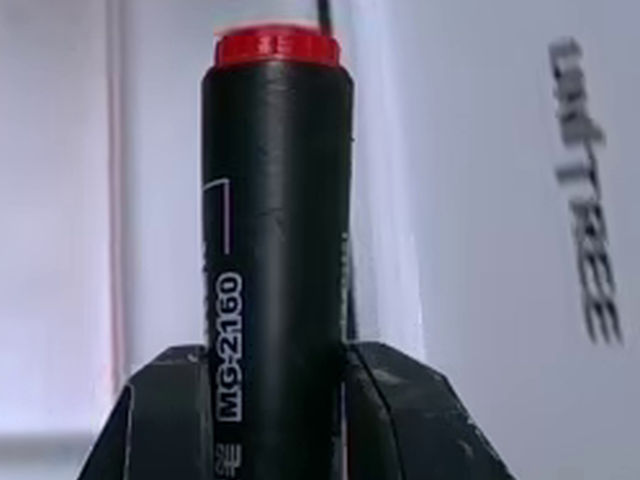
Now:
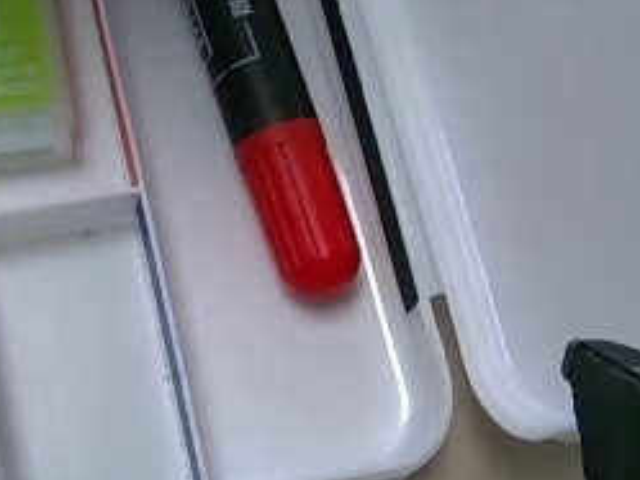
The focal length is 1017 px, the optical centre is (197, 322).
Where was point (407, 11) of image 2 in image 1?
[419, 289]
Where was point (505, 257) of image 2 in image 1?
out of view
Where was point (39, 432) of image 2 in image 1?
out of view
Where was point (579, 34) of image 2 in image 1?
[577, 386]
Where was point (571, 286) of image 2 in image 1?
out of view
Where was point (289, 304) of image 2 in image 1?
out of view
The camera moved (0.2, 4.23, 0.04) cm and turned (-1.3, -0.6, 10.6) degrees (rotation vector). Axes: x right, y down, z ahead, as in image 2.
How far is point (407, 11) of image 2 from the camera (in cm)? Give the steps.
Match in image 1: (419, 289)
Lens distortion: small
Without the rotation = (419, 289) rotated by (1.3, 0.6, -10.6) degrees = (418, 224)
Disparity in y = 224 - 11 = 213 px
Pixels from centre = 224 - 322 = -98 px
Depth = (focal length * move down - pixels from centre * move ahead) / disparity = (1017 * 4.23 - (-98) * 0.04) / 213 = (4301.91 - (-3.92)) / 213 = 4305.83 / 213 = 20.2 cm
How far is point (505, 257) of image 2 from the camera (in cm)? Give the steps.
Match in image 1: out of view, so can't triangulate
Depth by eye: about 18.1 cm
